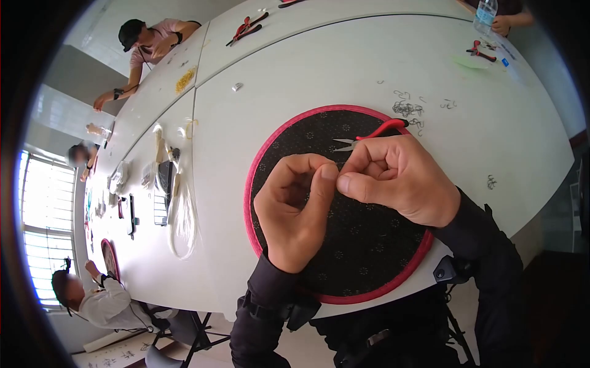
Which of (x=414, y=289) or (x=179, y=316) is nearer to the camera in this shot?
(x=414, y=289)

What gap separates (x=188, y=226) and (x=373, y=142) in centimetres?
38.1

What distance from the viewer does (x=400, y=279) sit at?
0.722 ft

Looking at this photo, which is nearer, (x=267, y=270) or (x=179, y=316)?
(x=267, y=270)

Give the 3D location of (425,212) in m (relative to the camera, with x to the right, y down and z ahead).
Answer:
(0.098, 0.016, 0.135)

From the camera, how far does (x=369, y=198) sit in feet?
0.470

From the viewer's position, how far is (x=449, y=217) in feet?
0.428

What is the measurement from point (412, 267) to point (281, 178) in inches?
8.41

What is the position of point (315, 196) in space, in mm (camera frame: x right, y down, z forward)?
(7, 2, 164)

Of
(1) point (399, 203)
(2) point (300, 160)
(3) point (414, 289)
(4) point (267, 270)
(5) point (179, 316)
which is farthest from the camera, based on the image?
(5) point (179, 316)

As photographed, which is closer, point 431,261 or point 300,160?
point 300,160

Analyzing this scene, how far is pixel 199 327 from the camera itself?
713 millimetres

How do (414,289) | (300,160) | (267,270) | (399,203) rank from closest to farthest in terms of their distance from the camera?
(399,203), (300,160), (267,270), (414,289)

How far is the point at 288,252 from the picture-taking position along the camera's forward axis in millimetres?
174

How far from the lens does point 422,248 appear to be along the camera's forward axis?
21.8cm

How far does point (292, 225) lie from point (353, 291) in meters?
0.146

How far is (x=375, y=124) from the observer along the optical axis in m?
0.261

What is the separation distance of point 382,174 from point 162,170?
0.500 meters

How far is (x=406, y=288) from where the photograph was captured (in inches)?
8.65

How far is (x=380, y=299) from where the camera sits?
0.741ft

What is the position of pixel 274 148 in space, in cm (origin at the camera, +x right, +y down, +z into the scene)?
(-5.3, -7.3, 29.5)

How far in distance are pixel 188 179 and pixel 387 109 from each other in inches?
16.57

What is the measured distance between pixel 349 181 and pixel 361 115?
0.543ft
